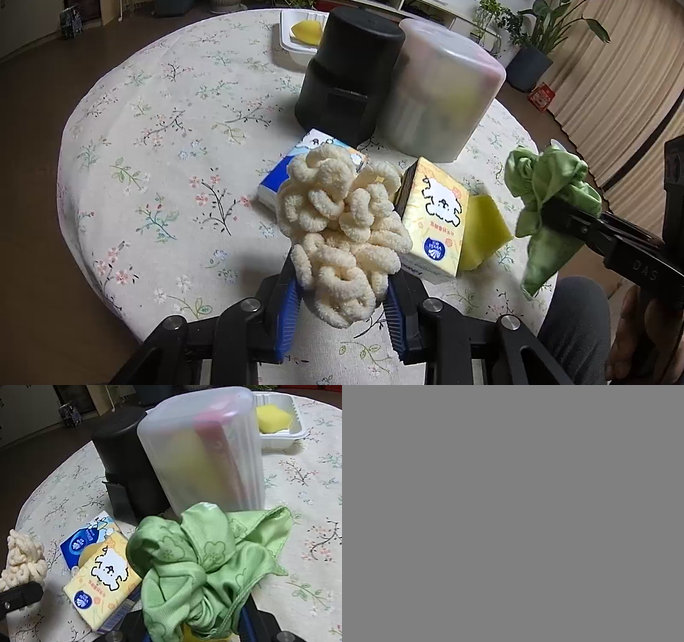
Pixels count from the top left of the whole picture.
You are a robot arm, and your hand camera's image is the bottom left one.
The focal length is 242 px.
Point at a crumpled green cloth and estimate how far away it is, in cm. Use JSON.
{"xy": [201, 568], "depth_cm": 9.8}
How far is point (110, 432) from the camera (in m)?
0.224
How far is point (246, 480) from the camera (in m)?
0.209
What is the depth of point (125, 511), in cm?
28.3
